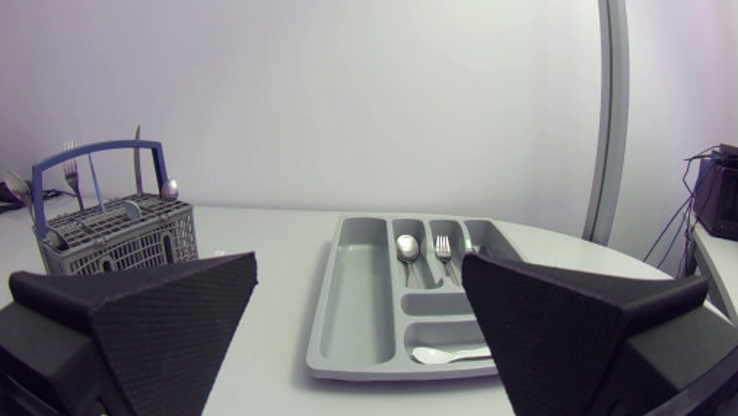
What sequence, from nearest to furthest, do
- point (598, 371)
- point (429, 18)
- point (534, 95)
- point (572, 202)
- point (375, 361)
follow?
1. point (598, 371)
2. point (375, 361)
3. point (429, 18)
4. point (534, 95)
5. point (572, 202)

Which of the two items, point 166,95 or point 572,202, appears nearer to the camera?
point 166,95

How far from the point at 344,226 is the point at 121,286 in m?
0.538

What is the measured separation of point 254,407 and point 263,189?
0.623m

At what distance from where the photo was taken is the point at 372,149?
0.788m

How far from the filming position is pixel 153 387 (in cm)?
4.9

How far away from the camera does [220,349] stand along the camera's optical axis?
0.078 meters

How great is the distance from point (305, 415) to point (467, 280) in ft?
0.774

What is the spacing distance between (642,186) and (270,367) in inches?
45.43

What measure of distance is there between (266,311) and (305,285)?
8.4cm

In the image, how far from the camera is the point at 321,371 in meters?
0.271

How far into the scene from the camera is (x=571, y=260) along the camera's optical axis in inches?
21.21

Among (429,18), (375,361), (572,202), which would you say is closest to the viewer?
(375,361)

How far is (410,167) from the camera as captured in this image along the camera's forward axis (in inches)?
31.67

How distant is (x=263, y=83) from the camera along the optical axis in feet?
2.384

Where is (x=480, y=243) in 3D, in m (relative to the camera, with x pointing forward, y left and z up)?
(0.599, -0.210, -0.069)

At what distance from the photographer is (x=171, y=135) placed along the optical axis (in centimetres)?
74.9

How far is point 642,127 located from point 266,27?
1.151 m

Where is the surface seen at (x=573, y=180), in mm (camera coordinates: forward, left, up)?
(833, -598, 67)

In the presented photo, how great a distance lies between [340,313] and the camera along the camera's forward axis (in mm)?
407

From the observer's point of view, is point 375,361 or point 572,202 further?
point 572,202

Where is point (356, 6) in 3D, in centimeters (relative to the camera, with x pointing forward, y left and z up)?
(68.1, 2.8, 47.4)

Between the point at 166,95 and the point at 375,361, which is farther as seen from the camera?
the point at 166,95
